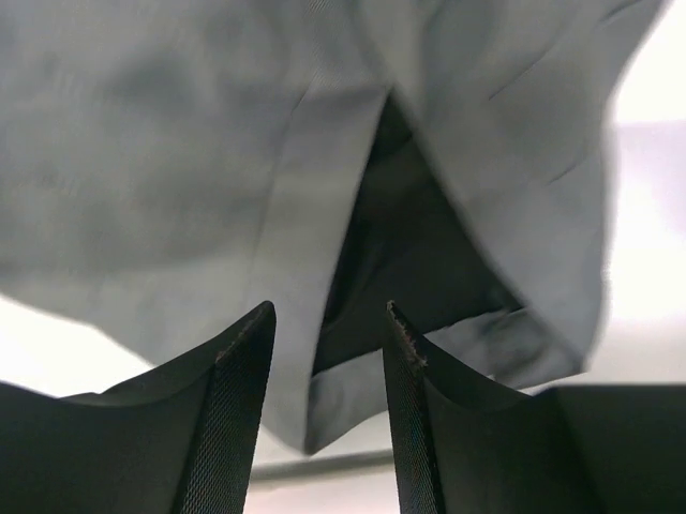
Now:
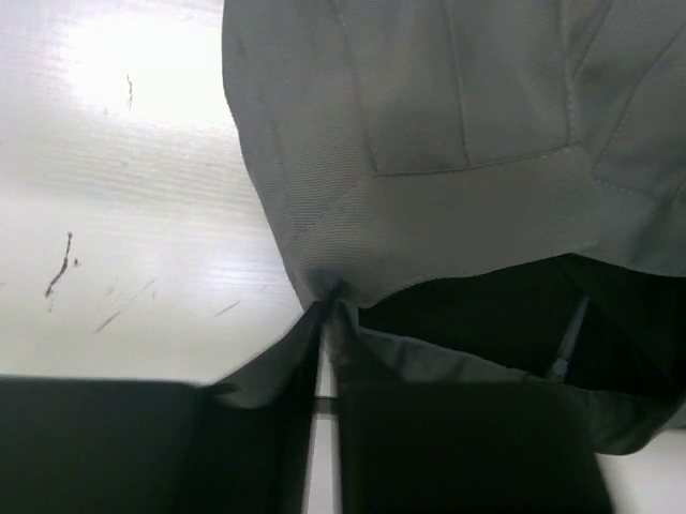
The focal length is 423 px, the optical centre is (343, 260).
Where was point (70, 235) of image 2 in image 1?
out of view
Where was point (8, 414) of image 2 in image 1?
on the gripper
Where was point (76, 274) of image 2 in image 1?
out of view
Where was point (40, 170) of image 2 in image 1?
out of view
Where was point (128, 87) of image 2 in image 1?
out of view
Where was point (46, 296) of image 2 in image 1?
out of view
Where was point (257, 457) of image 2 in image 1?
on the gripper
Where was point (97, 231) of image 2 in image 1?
out of view
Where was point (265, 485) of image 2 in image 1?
on the gripper
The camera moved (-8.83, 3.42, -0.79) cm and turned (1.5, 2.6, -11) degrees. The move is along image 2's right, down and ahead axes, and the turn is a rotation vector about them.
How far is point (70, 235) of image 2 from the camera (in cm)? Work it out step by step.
Match in image 1: out of view, so can't triangulate
Depth by eye: about 22.1 cm
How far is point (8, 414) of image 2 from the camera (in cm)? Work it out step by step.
Match in image 1: it moves with the camera, so can't triangulate
Depth by eye: about 3.3 cm
